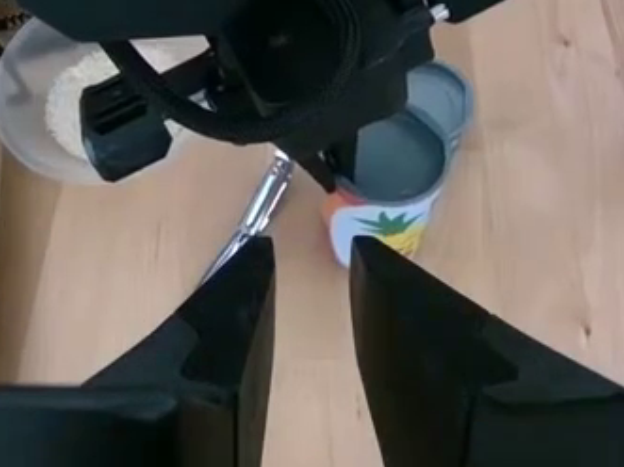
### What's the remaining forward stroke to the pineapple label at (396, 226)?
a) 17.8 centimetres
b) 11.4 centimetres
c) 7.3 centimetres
a) 17.8 centimetres

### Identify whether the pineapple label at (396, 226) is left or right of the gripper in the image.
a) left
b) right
b) right

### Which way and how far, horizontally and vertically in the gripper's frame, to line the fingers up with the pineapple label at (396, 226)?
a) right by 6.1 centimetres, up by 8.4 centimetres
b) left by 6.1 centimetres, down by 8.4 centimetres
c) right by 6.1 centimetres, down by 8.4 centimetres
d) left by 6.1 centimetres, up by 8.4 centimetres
c) right by 6.1 centimetres, down by 8.4 centimetres

